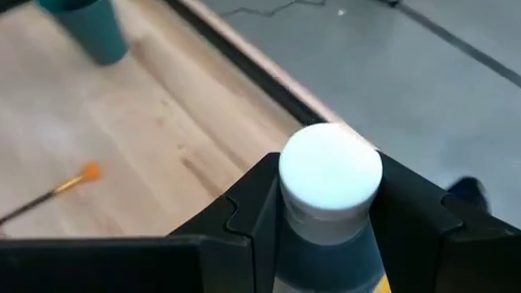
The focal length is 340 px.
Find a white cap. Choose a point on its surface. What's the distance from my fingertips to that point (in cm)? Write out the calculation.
Where the fingertips would meet: pixel (328, 162), depth ≈ 10.9 cm
White cap: pixel (329, 161), depth ≈ 8.6 cm
Ahead = object depth - fingertip depth = 8.6 - 10.9 = -2.3 cm
Right of the fingertips ≈ -0.2 cm
Down from the fingertips ≈ -0.4 cm
Total distance = √(ahead² + right² + down²) = √((-2.3)² + (-0.2)² + (-0.4)²) = 2.3 cm
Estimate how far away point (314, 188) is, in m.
0.08
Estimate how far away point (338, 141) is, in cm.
9.0
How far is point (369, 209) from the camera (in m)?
0.09
